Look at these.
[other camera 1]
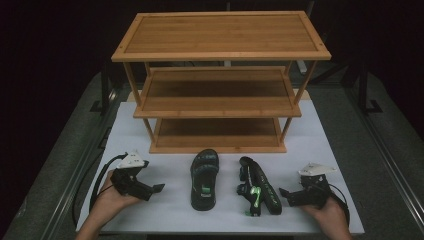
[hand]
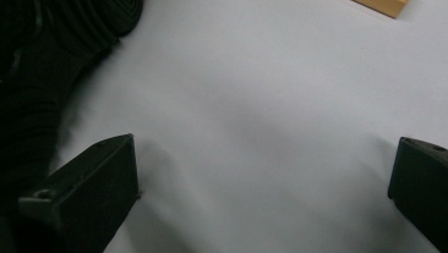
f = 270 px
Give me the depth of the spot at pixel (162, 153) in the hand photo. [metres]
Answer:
approximately 0.109 m
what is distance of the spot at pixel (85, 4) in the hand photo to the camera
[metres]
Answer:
approximately 0.102 m
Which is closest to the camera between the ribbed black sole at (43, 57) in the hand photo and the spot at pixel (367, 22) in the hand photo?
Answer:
the ribbed black sole at (43, 57) in the hand photo
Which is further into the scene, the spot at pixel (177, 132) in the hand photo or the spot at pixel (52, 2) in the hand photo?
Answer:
the spot at pixel (177, 132) in the hand photo
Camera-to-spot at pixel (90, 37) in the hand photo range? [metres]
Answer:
approximately 0.110 m
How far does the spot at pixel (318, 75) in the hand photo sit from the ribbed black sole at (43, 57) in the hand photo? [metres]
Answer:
approximately 0.109 m
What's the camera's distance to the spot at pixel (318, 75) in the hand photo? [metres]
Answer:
approximately 0.122 m
